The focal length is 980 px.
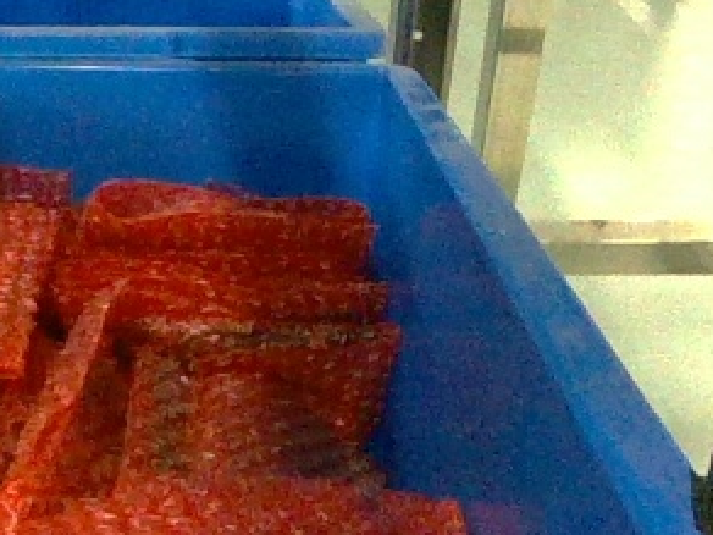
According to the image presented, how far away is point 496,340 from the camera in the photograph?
275mm

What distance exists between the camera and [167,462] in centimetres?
33.9

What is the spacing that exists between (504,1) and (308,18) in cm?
15.6

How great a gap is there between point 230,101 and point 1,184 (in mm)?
129

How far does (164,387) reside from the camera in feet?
1.268

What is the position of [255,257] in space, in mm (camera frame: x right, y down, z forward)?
(-48, -5, 450)

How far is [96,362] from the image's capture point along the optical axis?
14.44 inches

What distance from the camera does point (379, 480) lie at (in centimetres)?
40.5

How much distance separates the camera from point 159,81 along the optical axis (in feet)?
1.676

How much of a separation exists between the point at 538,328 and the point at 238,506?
9.7cm

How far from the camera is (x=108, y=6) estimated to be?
926 mm

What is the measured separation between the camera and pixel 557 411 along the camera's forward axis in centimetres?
22.6

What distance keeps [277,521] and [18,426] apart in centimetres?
12.5

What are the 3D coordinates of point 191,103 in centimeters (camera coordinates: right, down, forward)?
(-8.9, -8.8, 51.7)

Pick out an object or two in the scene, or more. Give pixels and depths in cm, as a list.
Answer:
- red bubble-wrap bags [147, 450]: 34.1 cm

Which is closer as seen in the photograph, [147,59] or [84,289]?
[84,289]

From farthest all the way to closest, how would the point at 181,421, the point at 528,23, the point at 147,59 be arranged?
the point at 528,23
the point at 147,59
the point at 181,421

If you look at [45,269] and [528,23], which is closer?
[45,269]
